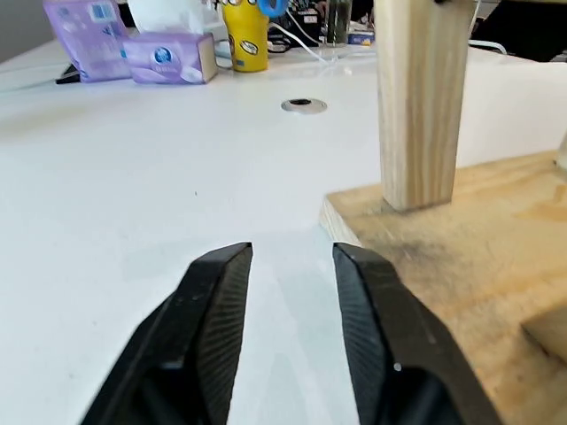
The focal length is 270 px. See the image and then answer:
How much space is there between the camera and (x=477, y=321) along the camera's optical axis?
102mm

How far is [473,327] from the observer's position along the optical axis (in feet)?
0.33

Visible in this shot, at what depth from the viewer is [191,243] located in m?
0.16

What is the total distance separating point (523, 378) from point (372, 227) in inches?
3.15

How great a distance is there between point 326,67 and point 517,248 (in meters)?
0.53

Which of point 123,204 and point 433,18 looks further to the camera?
point 123,204

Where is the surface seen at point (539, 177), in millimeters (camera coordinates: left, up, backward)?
(-169, 37, -180)

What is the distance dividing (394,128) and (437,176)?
36 millimetres

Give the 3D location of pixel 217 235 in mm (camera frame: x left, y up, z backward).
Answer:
(45, -2, -169)

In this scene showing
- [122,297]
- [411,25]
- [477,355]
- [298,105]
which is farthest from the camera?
[298,105]

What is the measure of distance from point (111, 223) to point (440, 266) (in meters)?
0.20

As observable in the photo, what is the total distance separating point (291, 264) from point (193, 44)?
42.9cm

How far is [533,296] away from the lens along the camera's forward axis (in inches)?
4.27

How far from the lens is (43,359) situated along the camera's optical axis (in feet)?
0.37

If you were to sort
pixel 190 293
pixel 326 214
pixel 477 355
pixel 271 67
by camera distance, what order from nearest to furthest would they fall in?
1. pixel 190 293
2. pixel 477 355
3. pixel 326 214
4. pixel 271 67

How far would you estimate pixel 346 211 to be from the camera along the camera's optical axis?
5.89 inches

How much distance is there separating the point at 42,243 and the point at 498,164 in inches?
12.15

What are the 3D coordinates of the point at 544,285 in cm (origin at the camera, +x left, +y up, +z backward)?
(-10.7, -2.2, -11.2)

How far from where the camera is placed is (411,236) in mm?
136

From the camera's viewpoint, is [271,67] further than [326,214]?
Yes

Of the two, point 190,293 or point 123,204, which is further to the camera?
point 123,204

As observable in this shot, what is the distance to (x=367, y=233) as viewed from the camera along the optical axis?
135mm

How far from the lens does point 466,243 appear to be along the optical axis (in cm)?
13.3
